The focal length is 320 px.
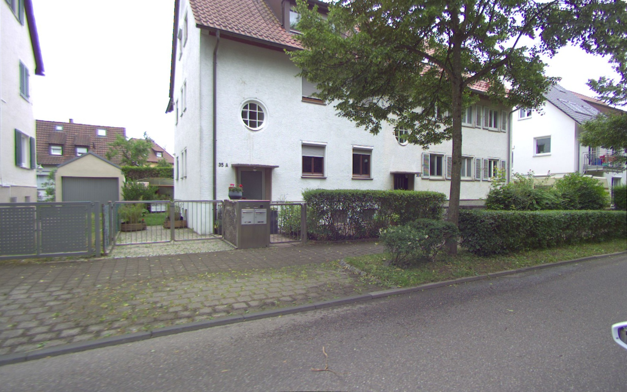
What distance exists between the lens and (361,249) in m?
8.55

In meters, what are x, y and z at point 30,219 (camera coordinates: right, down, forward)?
(-5.73, 0.40, 6.44)

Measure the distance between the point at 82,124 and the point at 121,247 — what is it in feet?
115

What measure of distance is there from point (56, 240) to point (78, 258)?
0.58 meters

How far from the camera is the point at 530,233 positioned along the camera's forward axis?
29.6 feet

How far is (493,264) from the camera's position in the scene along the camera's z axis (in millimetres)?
6948

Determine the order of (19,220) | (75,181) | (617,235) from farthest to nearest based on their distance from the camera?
(75,181)
(617,235)
(19,220)

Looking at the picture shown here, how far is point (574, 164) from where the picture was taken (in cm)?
2311

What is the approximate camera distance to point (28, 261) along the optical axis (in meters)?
6.26

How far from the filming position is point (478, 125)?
18.0 metres

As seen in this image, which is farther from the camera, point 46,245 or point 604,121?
point 604,121

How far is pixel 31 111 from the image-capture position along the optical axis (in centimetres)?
1487

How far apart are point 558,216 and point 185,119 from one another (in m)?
13.6

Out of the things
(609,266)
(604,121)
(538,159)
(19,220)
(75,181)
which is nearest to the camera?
(19,220)

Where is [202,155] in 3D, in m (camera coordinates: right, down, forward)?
(-3.80, -1.38, 10.74)

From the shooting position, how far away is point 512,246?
865 cm

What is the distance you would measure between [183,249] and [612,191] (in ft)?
86.6

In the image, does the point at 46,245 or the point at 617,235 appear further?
the point at 617,235

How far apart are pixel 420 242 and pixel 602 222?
9639mm

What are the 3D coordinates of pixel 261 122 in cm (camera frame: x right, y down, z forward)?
(-201, -269, 1183)

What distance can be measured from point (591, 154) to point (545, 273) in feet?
73.9

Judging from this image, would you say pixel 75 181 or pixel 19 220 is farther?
pixel 75 181

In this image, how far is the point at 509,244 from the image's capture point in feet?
28.0
